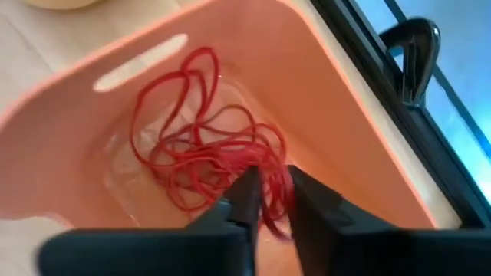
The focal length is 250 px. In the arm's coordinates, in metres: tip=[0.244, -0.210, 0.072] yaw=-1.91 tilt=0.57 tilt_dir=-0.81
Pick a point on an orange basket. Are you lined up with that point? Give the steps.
Orange basket: at (64, 129)
Where the gripper would land: (231, 176)
Error right in the image ≈ -0.088 m
Error up in the image ≈ 0.021 m
Image right, in the arm's axes = (cos(yaw), sin(yaw)) = (cos(-1.91), sin(-1.91)) = (-0.333, -0.943)
Image up, in the arm's axes = (-sin(yaw), cos(yaw)) = (0.943, -0.333)
Move = error right × image right + error up × image up = -0.088 × (-0.333, -0.943) + 0.021 × (0.943, -0.333) = (0.049, 0.076) m
New position = tip + move = (0.244, -0.210) + (0.049, 0.076) = (0.293, -0.134) m
Distance to move = √(0.049² + 0.076²) = 0.090 m
Lined up (within 0.02 m)? 0.090 ≥ 0.02, so no
